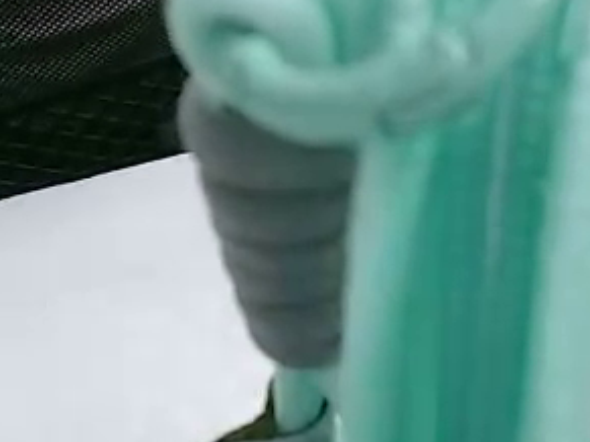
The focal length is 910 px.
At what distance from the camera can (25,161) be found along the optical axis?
69.8 cm

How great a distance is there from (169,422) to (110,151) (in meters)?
0.406

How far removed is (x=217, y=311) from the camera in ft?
1.171

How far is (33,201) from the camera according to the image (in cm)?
43.1

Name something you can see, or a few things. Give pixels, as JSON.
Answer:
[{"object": "grey bead", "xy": [276, 240]}, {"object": "teal zipper band", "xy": [477, 315]}]

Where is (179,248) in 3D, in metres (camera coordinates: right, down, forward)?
(-0.048, 0.012, 0.392)

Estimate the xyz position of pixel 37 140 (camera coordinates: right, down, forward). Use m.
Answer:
(-0.187, -0.057, 0.714)

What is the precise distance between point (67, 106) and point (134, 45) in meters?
0.074

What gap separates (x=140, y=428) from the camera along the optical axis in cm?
31.3

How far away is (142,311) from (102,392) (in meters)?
0.043

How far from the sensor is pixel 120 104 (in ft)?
2.427

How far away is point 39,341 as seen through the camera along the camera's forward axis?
1.166 feet

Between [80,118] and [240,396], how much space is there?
457mm

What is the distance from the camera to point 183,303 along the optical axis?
36.3 centimetres

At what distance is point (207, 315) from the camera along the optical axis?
356mm
